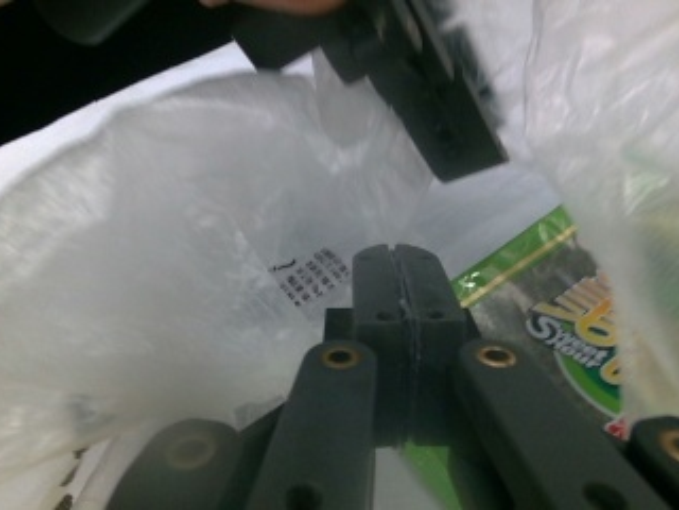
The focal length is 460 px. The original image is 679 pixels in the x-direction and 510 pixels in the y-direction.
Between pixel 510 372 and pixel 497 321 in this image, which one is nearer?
pixel 510 372

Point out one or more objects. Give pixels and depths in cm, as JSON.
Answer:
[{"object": "packet", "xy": [563, 319], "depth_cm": 14.8}]

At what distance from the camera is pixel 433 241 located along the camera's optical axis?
0.186m

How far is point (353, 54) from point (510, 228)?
0.102 metres

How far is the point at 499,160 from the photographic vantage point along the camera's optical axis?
14.2cm

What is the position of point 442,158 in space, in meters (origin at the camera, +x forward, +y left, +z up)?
(0.148, -0.033, 0.031)

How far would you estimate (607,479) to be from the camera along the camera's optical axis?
4.6cm

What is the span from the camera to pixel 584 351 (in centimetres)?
14.1

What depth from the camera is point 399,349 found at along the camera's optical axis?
0.074 metres

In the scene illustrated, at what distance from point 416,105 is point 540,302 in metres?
0.077

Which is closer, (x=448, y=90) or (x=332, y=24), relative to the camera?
(x=332, y=24)

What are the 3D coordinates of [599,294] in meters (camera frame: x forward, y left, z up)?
(0.150, -0.087, -0.013)

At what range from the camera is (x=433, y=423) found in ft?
0.252

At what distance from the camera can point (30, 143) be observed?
302 millimetres

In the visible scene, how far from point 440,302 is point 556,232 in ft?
0.348

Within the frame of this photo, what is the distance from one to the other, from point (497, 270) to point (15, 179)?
0.930ft

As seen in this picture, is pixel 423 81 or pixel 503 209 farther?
pixel 503 209

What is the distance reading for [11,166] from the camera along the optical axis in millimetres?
291
